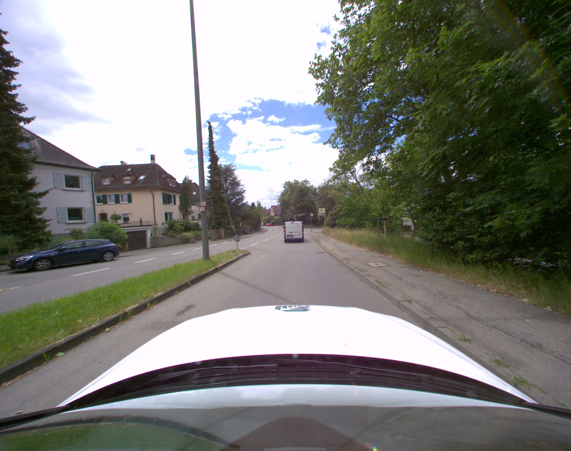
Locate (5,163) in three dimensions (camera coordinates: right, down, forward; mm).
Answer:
(-17598, -3700, 13229)

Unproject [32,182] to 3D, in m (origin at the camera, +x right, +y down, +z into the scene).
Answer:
(-16.86, -2.73, 14.03)

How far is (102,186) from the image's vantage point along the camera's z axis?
102 ft

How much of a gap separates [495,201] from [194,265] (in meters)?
8.26

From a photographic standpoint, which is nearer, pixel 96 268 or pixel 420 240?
pixel 420 240

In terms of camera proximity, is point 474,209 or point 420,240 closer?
point 474,209

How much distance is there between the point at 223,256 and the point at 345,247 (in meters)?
6.91

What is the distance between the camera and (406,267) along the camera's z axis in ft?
20.4

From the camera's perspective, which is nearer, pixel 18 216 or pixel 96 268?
pixel 96 268

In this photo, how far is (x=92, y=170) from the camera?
19403 millimetres

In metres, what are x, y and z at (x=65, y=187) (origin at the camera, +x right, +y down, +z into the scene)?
(-19.07, -3.12, 18.23)

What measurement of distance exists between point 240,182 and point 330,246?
37530mm

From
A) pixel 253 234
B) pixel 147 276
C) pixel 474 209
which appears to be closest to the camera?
pixel 474 209

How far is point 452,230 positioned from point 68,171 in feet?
88.2

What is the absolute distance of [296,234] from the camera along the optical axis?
1904cm

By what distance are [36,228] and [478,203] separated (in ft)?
76.6

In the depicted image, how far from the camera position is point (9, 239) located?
41.4 feet

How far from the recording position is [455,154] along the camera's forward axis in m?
5.70

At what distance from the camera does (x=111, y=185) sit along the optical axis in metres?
30.5

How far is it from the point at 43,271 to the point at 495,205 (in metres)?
17.9

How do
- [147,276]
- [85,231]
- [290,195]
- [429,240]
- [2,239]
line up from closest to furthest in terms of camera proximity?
1. [147,276]
2. [429,240]
3. [2,239]
4. [85,231]
5. [290,195]

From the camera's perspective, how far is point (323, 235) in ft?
84.1

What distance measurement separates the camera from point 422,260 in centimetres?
639
